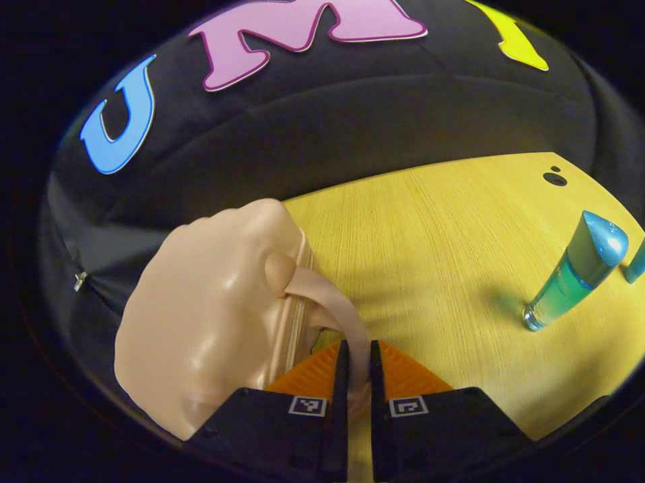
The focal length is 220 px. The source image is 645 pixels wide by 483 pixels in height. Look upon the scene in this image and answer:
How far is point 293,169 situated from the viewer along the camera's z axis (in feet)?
1.35

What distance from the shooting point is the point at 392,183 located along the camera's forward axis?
0.40m

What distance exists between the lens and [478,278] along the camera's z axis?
0.20 m

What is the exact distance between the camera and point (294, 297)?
0.17 metres

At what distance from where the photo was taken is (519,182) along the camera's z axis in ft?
0.85

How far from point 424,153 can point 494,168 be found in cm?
15.6

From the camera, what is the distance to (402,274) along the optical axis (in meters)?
0.25

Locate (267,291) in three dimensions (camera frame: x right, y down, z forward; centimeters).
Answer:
(-4.2, 4.1, 15.5)

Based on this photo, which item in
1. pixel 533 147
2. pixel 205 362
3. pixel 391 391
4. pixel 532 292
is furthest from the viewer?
pixel 533 147

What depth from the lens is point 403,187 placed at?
375 mm

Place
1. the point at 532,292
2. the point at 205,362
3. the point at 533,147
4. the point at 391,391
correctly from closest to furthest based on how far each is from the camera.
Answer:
the point at 391,391 < the point at 205,362 < the point at 532,292 < the point at 533,147

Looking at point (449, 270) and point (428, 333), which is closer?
point (428, 333)

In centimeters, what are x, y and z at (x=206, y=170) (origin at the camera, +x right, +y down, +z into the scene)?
(-25.5, -16.9, 39.0)

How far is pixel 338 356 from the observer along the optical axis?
0.11m

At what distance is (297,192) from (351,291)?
0.31 metres

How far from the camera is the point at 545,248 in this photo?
165 millimetres

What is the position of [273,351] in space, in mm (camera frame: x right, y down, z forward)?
(-39, 86, 133)

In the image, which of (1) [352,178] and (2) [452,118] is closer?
(2) [452,118]

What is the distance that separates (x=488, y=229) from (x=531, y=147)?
345 millimetres

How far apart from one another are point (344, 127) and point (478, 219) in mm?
275

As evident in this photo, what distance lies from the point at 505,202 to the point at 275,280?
13.74 inches

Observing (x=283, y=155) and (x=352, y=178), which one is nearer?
(x=283, y=155)

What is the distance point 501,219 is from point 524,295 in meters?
0.14
